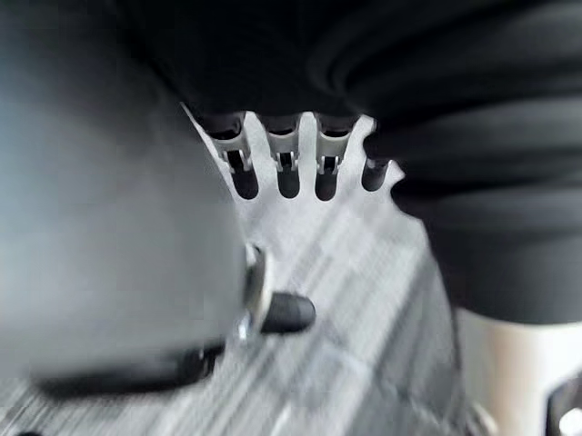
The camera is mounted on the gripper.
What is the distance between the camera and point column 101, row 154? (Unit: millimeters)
Depth: 85 millimeters.
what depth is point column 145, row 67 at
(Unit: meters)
0.084 meters from the camera.
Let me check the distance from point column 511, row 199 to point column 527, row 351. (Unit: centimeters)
3.8 centimeters or so.
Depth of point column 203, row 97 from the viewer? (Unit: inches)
I'd say 3.3 inches.
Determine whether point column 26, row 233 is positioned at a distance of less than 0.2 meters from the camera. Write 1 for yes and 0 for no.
1
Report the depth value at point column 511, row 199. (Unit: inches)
It's about 2.0 inches away.
